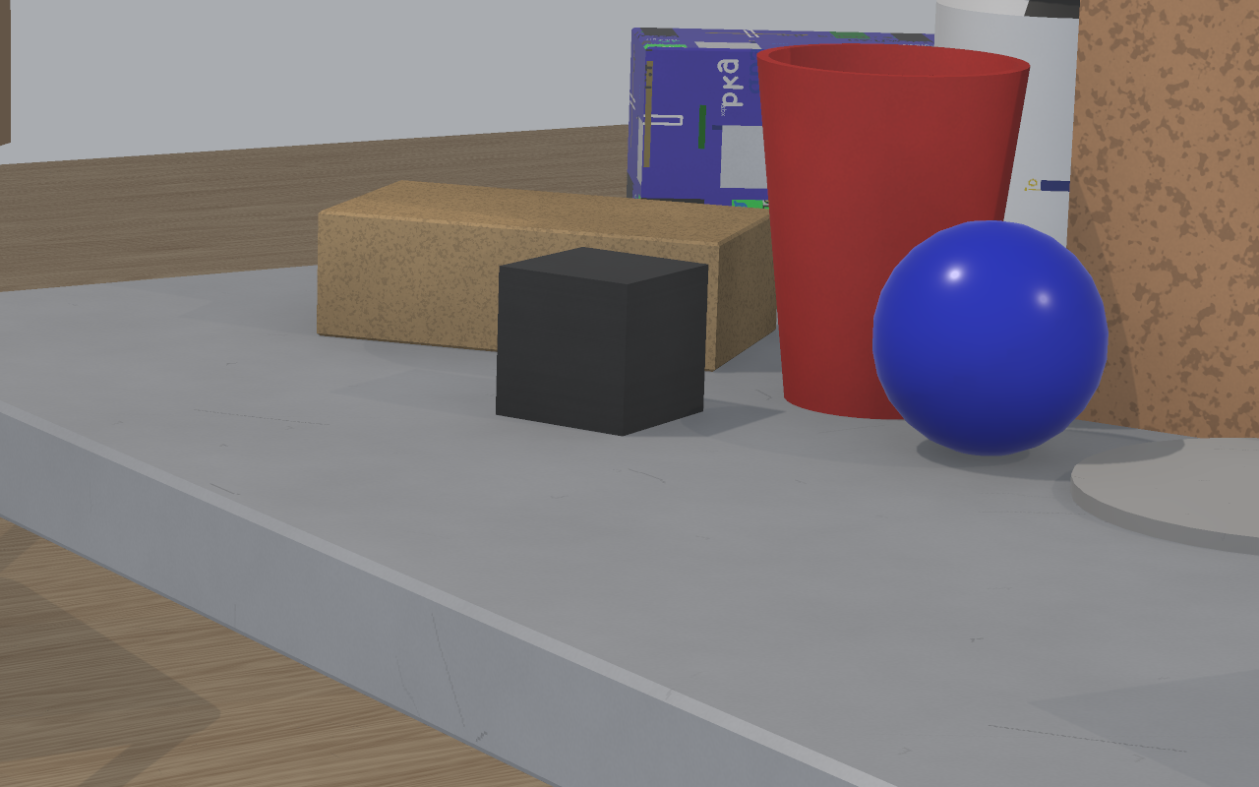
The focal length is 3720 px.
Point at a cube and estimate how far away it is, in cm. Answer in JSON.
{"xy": [601, 339], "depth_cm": 90.8}
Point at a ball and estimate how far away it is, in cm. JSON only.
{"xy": [989, 337], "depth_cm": 87.0}
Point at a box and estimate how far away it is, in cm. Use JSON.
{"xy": [461, 235], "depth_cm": 100.3}
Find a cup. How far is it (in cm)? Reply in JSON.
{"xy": [871, 190], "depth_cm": 91.9}
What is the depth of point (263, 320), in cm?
104.1
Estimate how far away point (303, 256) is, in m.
5.064
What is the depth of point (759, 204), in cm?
111.5
